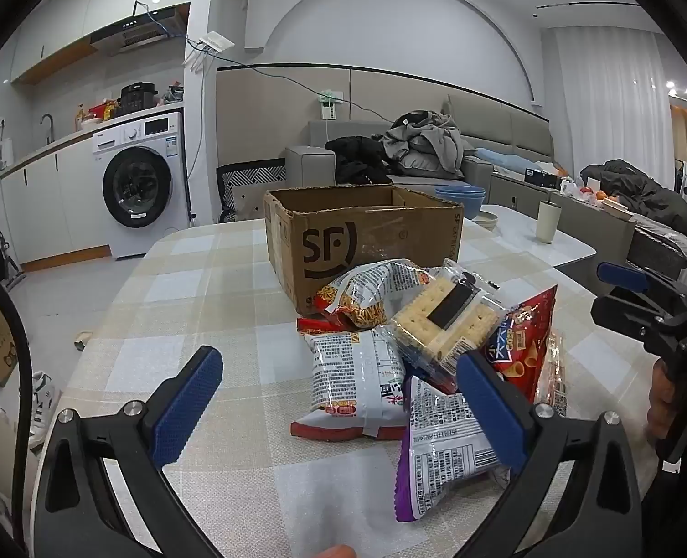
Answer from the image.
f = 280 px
viewer distance to the spot at pixel (204, 167) = 5.9 ft.
the spot at pixel (187, 248) range from camera = 1.9 ft.
estimated 3D distance, the spot at pixel (367, 77) to the spot at pixel (350, 444) = 11.1 ft.
true distance the spot at pixel (482, 136) to the spot at pixel (567, 230) = 8.4 ft.
the spot at pixel (367, 77) camera range = 8.4 ft.
camera range to the spot at pixel (482, 136) = 10.5 ft.
